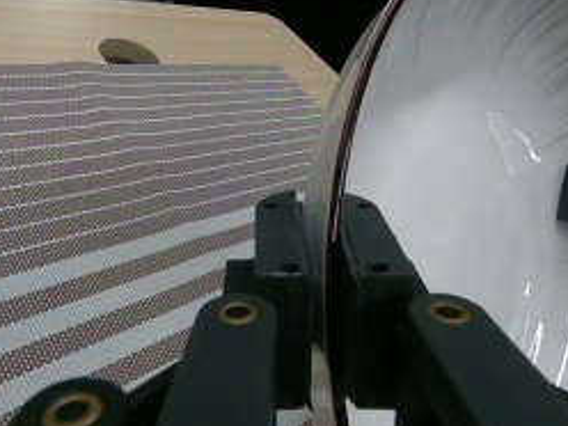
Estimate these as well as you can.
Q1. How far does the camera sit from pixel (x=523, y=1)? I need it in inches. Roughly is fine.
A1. Roughly 6 in.

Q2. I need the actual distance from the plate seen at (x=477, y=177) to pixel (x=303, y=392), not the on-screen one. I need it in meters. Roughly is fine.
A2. The distance is about 0.13 m.

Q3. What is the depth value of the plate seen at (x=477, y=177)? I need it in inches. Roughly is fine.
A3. It's roughly 7 in from the lens.

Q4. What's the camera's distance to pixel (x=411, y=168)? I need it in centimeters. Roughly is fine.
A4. Maybe 17 cm.

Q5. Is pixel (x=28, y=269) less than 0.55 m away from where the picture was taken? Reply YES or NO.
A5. YES

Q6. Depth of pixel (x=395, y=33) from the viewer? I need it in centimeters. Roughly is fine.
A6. Depth: 13 cm.

